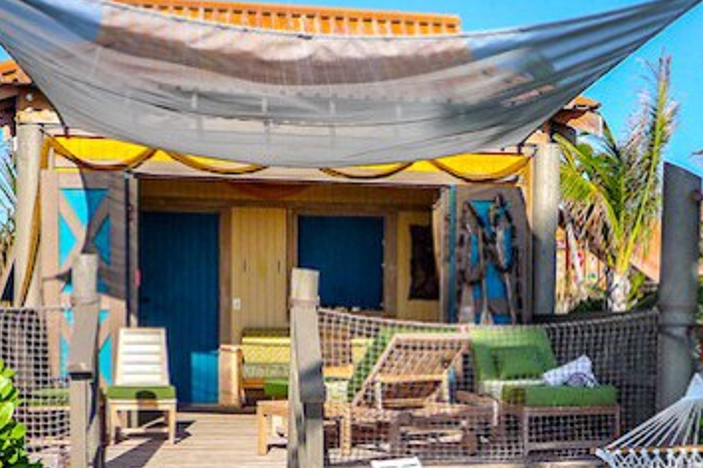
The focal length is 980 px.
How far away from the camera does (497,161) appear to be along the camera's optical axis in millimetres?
8536

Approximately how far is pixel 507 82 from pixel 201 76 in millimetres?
1610

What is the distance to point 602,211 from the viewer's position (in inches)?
521

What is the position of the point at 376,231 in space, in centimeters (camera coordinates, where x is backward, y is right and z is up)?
(-1022, 27, 3)

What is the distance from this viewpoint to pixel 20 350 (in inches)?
245

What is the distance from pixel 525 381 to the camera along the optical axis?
6.11 meters

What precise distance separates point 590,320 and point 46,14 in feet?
12.2

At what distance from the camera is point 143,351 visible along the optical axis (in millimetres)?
7906

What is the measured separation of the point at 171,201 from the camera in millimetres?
9886

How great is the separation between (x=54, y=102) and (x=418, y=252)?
5.12 m

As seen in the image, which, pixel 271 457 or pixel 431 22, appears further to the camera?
pixel 431 22

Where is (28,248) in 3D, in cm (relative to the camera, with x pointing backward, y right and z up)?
(-752, -239, -12)

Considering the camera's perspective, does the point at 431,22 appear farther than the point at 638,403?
Yes

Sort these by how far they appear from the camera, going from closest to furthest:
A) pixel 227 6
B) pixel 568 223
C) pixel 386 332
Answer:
1. pixel 386 332
2. pixel 227 6
3. pixel 568 223

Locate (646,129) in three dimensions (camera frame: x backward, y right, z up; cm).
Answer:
(-1280, 390, 138)

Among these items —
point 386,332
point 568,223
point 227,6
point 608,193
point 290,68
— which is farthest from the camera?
point 568,223

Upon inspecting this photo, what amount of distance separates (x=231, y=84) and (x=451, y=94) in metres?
1.19

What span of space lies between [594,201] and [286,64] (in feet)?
28.8

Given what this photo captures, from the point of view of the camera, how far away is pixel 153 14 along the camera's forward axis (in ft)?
15.5

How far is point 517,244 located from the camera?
8371mm

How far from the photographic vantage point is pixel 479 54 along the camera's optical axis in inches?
197

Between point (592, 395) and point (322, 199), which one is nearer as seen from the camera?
point (592, 395)

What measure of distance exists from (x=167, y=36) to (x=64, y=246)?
3.91m
